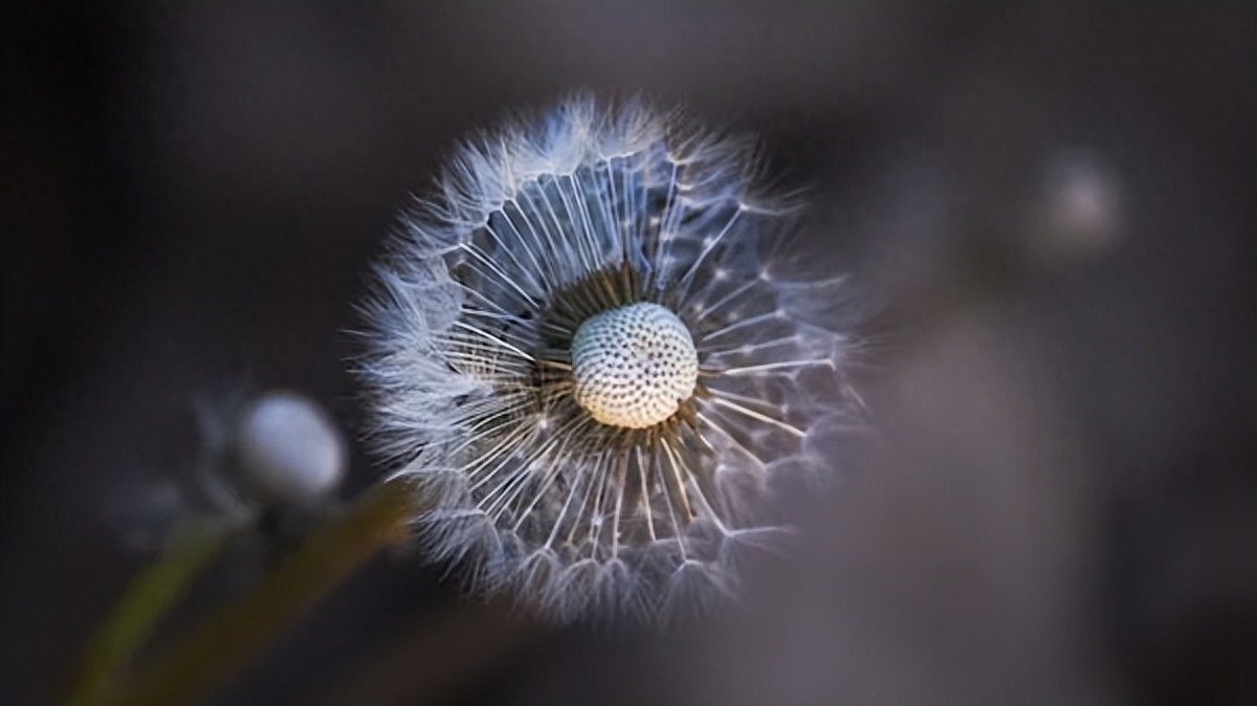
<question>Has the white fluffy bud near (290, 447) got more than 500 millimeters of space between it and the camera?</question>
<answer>No</answer>
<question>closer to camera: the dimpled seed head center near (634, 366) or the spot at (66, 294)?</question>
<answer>The dimpled seed head center near (634, 366)</answer>
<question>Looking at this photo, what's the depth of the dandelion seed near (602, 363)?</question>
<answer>Approx. 175 millimeters</answer>
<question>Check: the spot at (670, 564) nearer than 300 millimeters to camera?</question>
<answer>Yes</answer>
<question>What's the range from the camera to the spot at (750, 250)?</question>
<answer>Approx. 195 millimeters</answer>
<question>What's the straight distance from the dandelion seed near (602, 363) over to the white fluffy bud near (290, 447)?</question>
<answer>Approx. 55 millimeters</answer>
